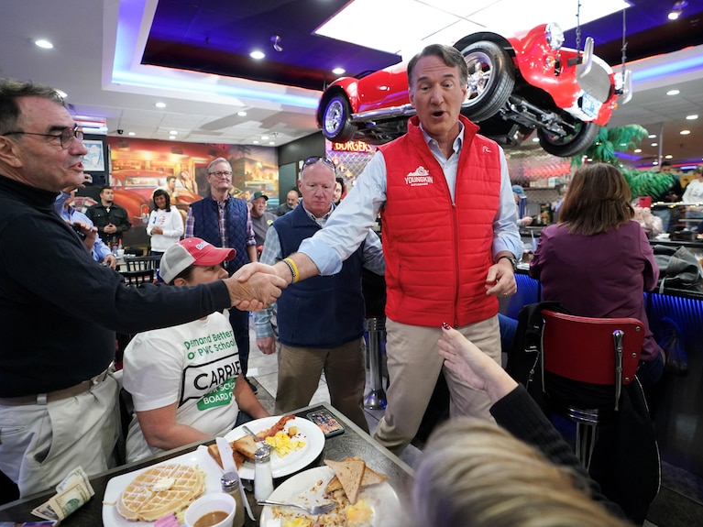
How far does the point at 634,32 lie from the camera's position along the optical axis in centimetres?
662

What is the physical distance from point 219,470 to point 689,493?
8.59ft

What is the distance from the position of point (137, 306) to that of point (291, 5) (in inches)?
213

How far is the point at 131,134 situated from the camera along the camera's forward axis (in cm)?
1079

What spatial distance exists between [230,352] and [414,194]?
1026mm

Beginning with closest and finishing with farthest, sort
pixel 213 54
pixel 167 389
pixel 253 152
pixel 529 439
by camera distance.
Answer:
pixel 529 439 → pixel 167 389 → pixel 213 54 → pixel 253 152

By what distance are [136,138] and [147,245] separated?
122 inches

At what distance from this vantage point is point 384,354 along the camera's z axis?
11.3 feet

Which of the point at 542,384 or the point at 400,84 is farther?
the point at 400,84

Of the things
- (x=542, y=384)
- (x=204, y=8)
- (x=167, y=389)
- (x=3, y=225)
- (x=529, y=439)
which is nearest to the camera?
(x=529, y=439)

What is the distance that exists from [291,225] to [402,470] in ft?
5.01

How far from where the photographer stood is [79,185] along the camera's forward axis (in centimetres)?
149

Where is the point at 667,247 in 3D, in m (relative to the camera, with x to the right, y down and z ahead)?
(2.06, -0.10, 2.73)

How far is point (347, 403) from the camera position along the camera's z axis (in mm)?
2398

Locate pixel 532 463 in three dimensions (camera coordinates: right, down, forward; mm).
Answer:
(205, 226, 467)

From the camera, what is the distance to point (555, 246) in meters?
2.16

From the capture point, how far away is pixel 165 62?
7129mm

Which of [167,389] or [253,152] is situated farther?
[253,152]

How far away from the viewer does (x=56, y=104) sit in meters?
1.35

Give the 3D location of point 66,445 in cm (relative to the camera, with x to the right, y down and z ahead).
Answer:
(-94, 60, 130)

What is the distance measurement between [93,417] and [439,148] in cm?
169

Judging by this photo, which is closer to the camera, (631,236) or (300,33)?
(631,236)

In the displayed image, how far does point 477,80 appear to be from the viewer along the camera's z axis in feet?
13.4
